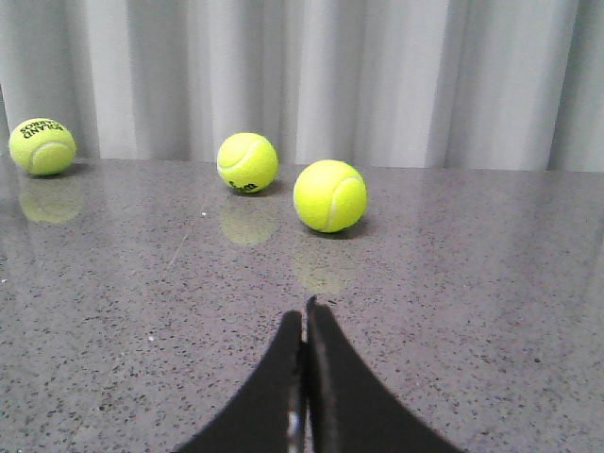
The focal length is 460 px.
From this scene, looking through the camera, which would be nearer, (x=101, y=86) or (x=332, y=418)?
(x=332, y=418)

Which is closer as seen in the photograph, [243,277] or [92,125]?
[243,277]

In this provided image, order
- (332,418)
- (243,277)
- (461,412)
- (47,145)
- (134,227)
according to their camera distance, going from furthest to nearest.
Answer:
(47,145) > (134,227) > (243,277) > (461,412) > (332,418)

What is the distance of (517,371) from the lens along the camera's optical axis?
256mm

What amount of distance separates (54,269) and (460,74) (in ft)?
1.778

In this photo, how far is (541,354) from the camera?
0.888 feet

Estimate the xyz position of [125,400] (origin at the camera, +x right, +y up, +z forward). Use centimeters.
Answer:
(-8.3, -8.9, 22.5)

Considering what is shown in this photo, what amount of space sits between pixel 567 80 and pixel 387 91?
9.57 inches

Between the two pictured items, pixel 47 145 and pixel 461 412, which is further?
pixel 47 145

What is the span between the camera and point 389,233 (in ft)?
1.409

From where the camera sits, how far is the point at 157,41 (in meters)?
0.603

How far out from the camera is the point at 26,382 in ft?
0.767

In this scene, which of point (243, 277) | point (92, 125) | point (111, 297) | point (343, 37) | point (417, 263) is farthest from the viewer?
point (92, 125)

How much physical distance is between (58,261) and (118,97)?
330 millimetres

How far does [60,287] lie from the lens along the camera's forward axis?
320 millimetres

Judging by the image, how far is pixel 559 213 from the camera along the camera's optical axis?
0.500 m

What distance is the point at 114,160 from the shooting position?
0.622 meters

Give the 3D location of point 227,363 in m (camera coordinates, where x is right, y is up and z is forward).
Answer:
(-0.038, -0.080, 0.252)

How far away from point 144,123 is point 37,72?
0.480ft

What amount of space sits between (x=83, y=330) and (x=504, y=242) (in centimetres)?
34.7

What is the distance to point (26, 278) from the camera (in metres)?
0.328

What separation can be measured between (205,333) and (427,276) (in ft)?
0.570

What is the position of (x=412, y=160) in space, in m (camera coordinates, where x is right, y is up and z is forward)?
(0.160, 0.077, 0.653)
